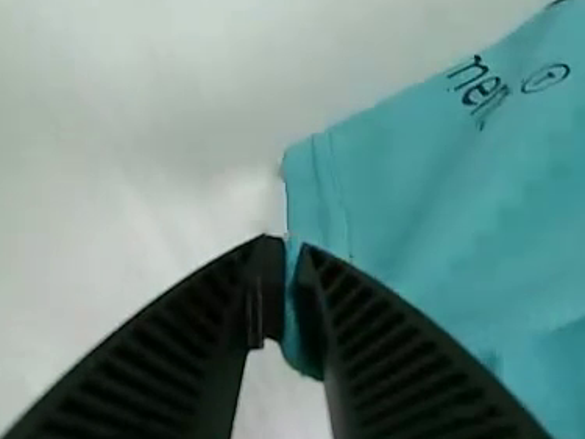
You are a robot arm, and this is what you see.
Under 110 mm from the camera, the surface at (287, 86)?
no

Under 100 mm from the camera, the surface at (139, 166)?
no

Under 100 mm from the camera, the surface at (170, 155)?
no

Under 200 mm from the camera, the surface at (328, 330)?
yes

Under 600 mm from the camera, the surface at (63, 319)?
yes

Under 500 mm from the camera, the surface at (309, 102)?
yes

